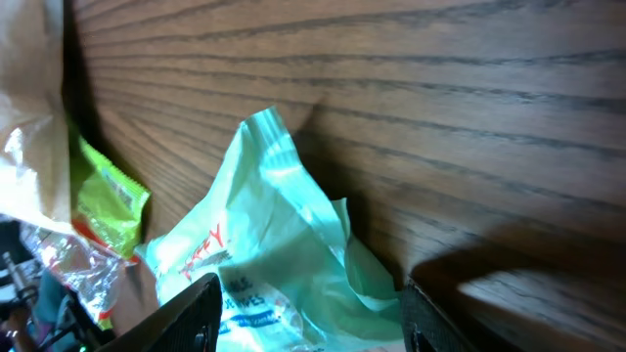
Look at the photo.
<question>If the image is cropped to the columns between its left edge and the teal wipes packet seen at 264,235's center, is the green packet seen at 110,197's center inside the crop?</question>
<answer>Yes.</answer>
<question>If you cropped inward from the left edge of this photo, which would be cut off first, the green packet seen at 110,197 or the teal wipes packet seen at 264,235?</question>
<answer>The green packet.</answer>
